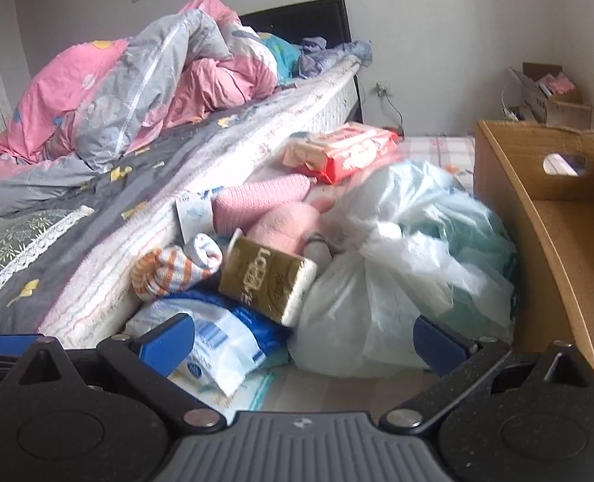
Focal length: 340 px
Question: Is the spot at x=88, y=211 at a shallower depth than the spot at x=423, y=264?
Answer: No.

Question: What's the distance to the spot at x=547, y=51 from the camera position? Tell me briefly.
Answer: Its depth is about 1379 millimetres.

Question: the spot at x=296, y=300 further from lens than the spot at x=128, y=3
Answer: No.

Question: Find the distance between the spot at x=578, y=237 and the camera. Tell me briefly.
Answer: 333 millimetres.

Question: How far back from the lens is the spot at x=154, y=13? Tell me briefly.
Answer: 1918 millimetres or so.

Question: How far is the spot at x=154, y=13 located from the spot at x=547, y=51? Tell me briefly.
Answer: They're about 2596 millimetres apart.

